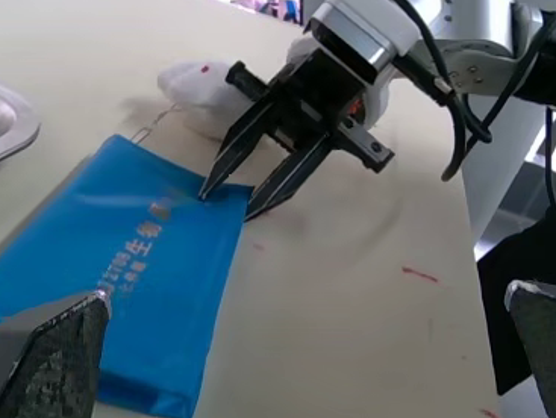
[INFO] pixel (408, 71) depth (from camera): 13.3 in
[INFO] 3D distance between pixel (191, 144) and pixel (47, 197): 4.6 in
[INFO] pixel (364, 233) → pixel (259, 358) length: 5.3 in
[INFO] pixel (141, 182) ↔ pixel (408, 71) distance: 6.2 in
[INFO] pixel (259, 358) or pixel (191, 144) in front: pixel (259, 358)
[INFO] depth at pixel (364, 233): 13.8 in
[INFO] depth of pixel (141, 182): 12.0 in
[INFO] pixel (37, 291) camera depth: 8.2 in
